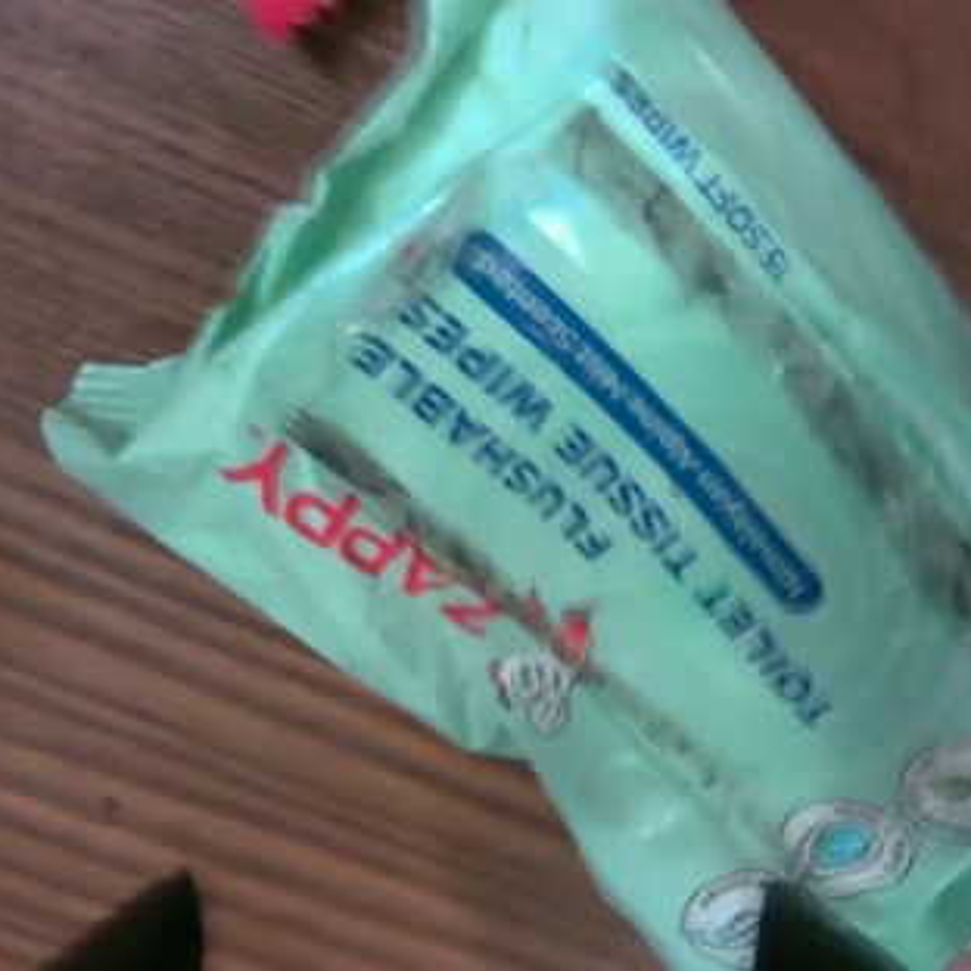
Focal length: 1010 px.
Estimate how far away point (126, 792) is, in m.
0.147
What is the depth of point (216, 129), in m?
0.110
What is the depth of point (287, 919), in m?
0.156
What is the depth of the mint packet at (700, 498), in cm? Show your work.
True size: about 6.4 cm
Edge pixels: (468, 749), (922, 258)
Size in the image = sqrt((922 - 468)^2 + (749 - 258)^2) = 669 px
Distance from the camera = focal length * true size / size in the image = 1010 * 6.4 / 669 = 9.7 cm
